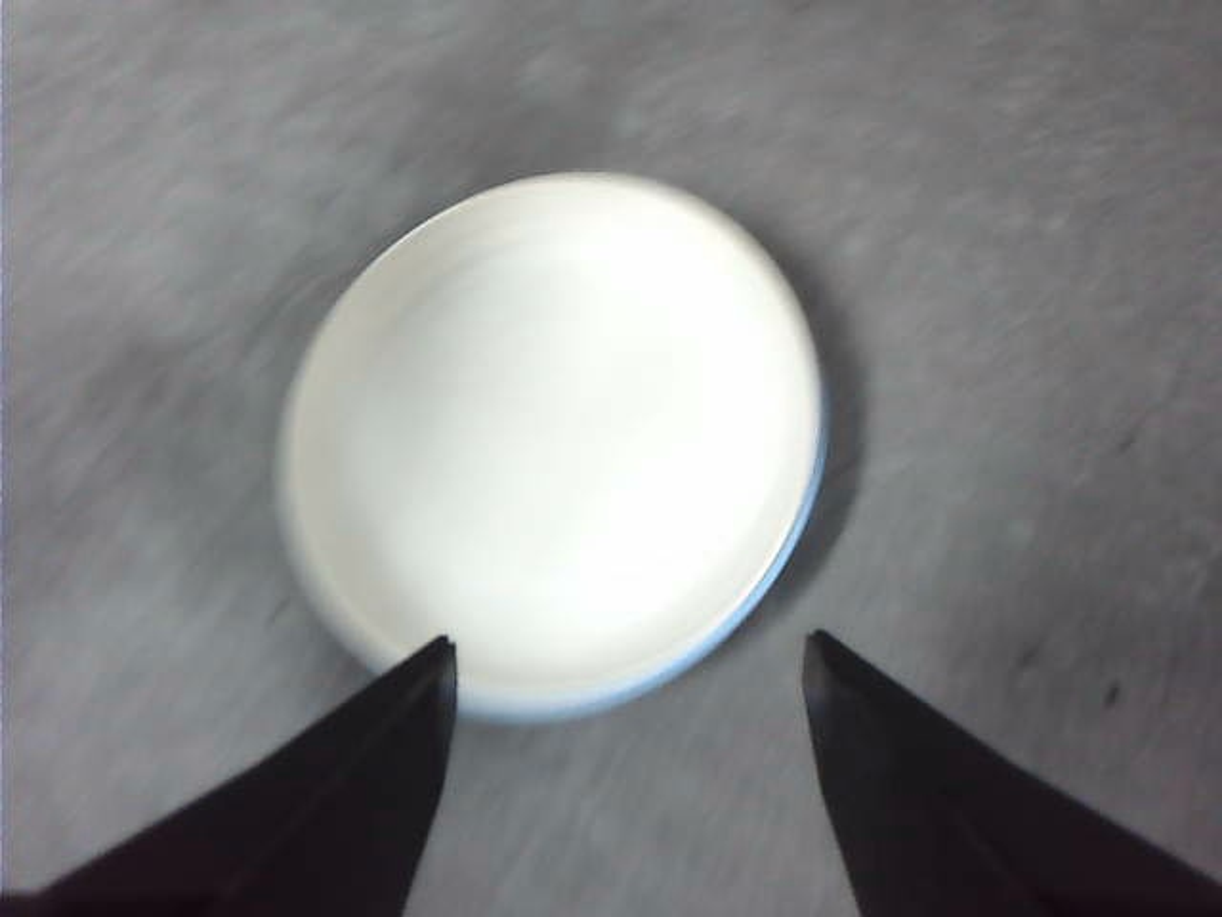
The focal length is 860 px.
Estimate how far from the lens the desk located at x=1030, y=230 is.
(A) 161 mm
(B) 316 mm
(C) 41 mm
(D) 82 mm
(B)
Give me the depth of the blue plate located at x=800, y=511.
(A) 275 mm
(B) 183 mm
(C) 415 mm
(A)
Measure the width of the white plate located at x=556, y=440 from the image.
(A) 218 mm
(B) 124 mm
(A)
Report the point-to-point distance between the blue plate located at x=800, y=511 and the white plate located at x=556, y=440.
(A) 360 mm
(B) 194 mm
(C) 105 mm
(D) 666 mm
(C)
